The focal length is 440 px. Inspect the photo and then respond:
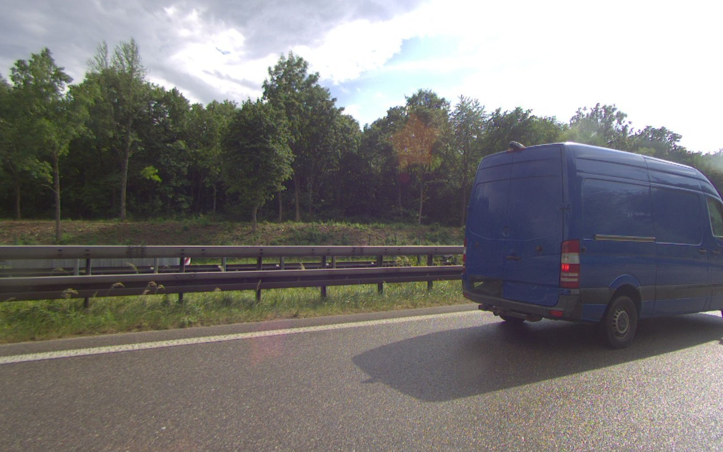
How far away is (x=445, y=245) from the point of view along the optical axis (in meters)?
6.24

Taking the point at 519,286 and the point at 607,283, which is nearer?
the point at 519,286

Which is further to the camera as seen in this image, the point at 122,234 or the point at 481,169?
the point at 122,234

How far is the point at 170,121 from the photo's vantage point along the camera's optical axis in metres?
51.8

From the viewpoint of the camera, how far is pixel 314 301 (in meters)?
8.30

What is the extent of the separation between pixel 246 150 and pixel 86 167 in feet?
82.6

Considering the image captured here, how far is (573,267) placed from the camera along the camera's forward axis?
5353 mm

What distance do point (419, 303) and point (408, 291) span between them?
2.05 feet

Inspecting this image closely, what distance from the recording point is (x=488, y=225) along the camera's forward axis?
5.60 m

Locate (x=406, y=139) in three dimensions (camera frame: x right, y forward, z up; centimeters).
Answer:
(522, 5160, 970)

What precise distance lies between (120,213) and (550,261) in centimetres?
4803

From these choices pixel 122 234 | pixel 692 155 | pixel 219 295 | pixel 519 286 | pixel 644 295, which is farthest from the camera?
pixel 692 155

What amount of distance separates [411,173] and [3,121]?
152 ft

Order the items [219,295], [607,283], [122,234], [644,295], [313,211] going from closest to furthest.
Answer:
1. [607,283]
2. [644,295]
3. [219,295]
4. [122,234]
5. [313,211]

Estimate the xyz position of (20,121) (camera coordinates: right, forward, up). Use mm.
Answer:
(-27939, 36289, 8227)

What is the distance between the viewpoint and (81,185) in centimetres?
5057

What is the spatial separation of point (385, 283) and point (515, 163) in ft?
16.0

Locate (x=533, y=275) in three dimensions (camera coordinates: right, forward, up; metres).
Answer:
(1.98, 5.11, -0.54)

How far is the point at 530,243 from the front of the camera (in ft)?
17.1

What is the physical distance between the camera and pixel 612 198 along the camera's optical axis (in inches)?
231

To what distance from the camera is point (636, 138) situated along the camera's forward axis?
6855 cm

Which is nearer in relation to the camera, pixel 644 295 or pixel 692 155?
pixel 644 295

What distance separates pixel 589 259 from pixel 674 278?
2.19m
